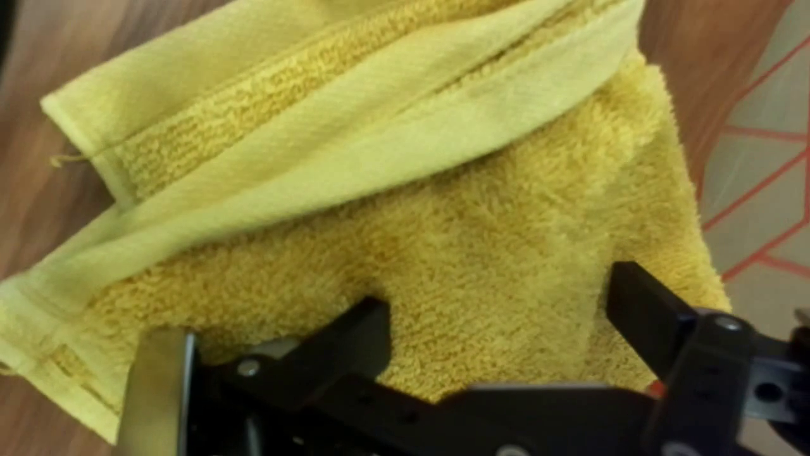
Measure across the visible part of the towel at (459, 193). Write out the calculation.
Physical span ≈ 17.9 cm
Edge pixels: (81, 230), (687, 171)
Apparent span = sqrt((687 - 81)^2 + (230 - 171)^2) = 609 px
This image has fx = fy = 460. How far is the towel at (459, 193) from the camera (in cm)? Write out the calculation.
Depth = focal length * physical span / apparent span = 460 * 17.9 / 609 = 13.5 cm
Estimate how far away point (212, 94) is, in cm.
11.5
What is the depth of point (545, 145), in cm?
14.3
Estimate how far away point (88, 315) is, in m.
0.116
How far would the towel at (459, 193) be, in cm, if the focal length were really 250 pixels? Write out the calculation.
Depth = focal length * physical span / apparent span = 250 * 17.9 / 609 = 7.3 cm
